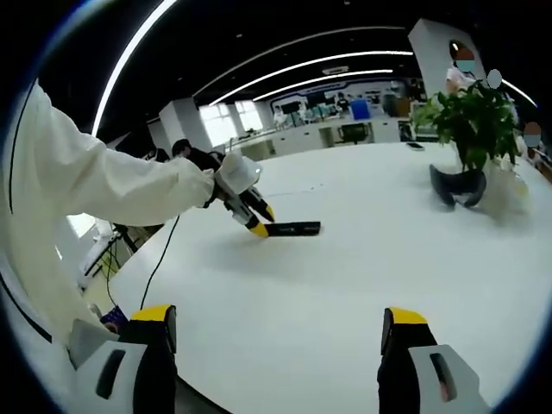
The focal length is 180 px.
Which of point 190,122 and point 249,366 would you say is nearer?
point 249,366

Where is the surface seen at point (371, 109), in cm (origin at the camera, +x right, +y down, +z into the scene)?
(145.4, -173.6, 215.5)

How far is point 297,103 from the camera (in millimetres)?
4056

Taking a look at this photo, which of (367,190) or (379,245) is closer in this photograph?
(379,245)

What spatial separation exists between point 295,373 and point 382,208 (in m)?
0.380

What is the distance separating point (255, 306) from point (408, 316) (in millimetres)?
242

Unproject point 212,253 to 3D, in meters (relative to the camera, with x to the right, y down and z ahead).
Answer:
(-0.167, 0.083, 0.443)

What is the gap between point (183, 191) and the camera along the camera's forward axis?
0.270m

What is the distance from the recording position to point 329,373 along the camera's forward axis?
15.1 cm

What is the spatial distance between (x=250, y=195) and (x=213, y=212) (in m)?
0.343

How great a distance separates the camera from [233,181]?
30.5cm

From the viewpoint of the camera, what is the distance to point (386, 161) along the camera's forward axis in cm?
59.9

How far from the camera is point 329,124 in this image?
2.240m

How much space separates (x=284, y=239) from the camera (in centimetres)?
40.5

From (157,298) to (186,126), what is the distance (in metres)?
3.783

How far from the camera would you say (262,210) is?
1.382ft

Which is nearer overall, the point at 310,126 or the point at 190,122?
the point at 310,126
